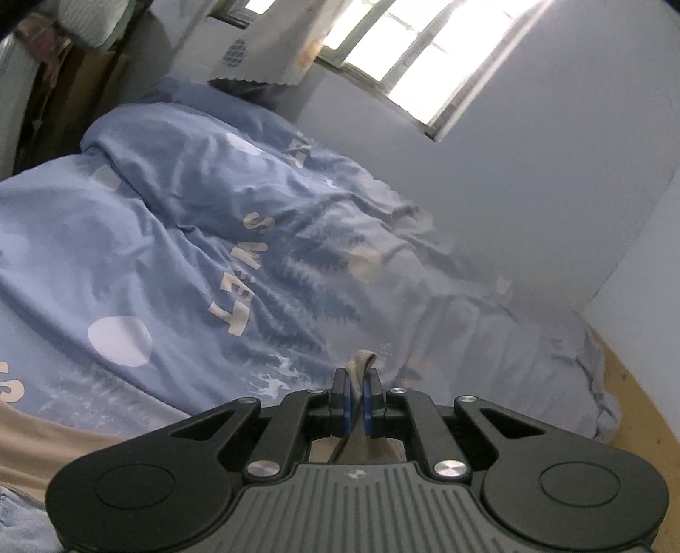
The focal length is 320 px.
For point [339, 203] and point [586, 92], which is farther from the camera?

point [586, 92]

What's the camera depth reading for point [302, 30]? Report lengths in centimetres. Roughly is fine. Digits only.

64

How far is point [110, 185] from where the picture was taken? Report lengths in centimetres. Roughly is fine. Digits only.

45

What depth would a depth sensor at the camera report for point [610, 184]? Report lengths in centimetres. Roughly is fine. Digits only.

101

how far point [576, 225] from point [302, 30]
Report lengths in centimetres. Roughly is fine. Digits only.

128

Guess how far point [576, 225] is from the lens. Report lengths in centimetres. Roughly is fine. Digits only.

110

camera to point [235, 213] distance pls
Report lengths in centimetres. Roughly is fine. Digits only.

56

